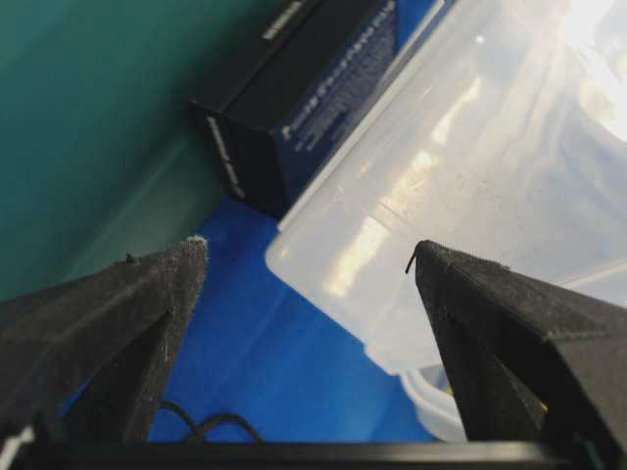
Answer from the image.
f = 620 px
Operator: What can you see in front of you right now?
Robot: Between two dark gripper fingers I can see a blue surface with a dark printed box, a translucent plastic container, a white rounded object and a thin black cord.
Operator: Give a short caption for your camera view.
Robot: Gripper above a dark box and clear plastic container
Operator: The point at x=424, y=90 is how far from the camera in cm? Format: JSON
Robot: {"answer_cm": 41.3}
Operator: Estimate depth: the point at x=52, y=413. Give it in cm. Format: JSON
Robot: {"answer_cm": 9.0}
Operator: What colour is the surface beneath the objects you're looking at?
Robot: The surface is blue.
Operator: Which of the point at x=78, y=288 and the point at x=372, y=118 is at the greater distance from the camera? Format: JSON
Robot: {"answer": "point at x=372, y=118"}
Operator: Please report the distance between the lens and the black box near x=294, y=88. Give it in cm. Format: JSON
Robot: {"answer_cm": 31.5}
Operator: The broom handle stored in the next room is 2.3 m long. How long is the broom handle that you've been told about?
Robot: The broom handle is 2.3 m long.
